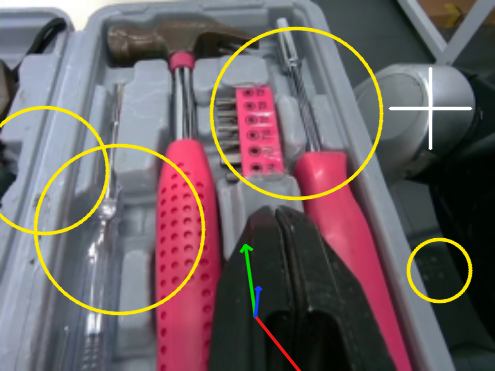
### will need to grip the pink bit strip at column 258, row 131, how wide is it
around 1.6 cm

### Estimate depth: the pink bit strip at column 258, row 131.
around 12.2 cm

